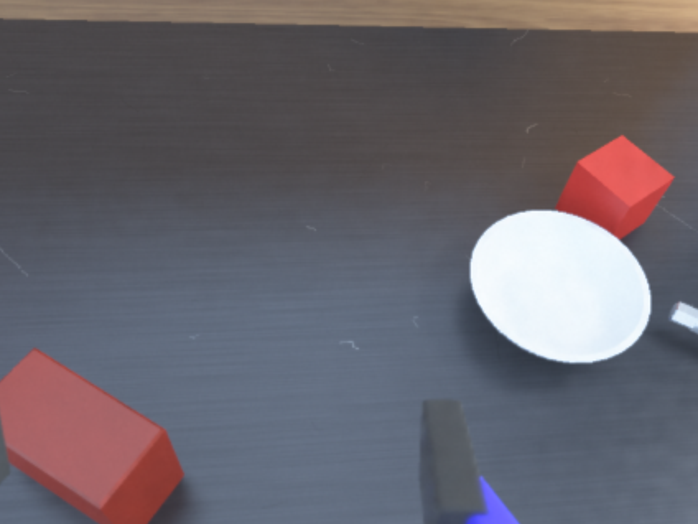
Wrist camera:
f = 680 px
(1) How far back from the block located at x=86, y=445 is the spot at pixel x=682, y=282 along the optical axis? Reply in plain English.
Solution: It's 0.112m deeper.
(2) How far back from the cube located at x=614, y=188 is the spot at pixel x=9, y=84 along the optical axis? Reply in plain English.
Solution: It's 0.059m deeper.
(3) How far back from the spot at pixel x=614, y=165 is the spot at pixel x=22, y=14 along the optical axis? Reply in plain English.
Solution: It's 0.348m deeper.
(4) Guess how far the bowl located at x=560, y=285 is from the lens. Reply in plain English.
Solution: 0.310m from the camera.
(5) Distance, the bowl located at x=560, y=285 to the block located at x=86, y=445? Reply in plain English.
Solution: They're about 0.211m apart.
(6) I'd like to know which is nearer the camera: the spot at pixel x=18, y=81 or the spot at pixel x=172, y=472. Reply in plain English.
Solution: The spot at pixel x=172, y=472, it seems.
